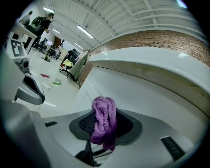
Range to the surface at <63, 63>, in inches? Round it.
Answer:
67 inches
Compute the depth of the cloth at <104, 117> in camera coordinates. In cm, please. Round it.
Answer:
8 centimeters
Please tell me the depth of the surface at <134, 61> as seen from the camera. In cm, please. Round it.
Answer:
7 centimeters
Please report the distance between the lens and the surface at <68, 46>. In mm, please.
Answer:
3296 millimeters
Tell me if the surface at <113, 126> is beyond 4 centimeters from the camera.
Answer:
yes
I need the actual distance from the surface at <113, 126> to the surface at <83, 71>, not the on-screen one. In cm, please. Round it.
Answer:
260 centimeters
